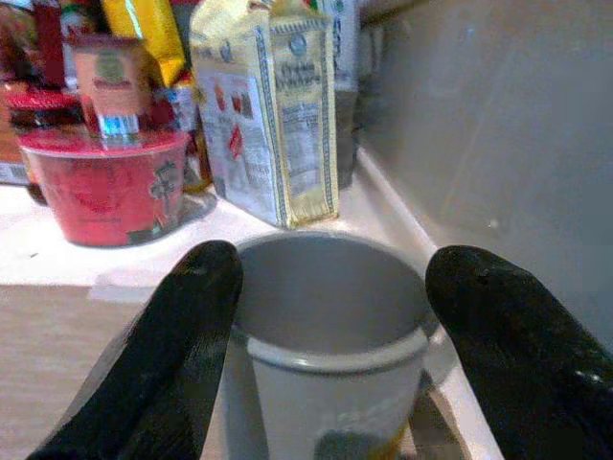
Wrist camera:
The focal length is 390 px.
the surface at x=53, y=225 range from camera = 36.0 cm.
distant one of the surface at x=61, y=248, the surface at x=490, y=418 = The surface at x=61, y=248.
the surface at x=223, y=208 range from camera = 41.4 cm.
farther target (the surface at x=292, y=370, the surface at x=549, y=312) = The surface at x=292, y=370.
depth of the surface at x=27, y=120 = 37.6 cm.
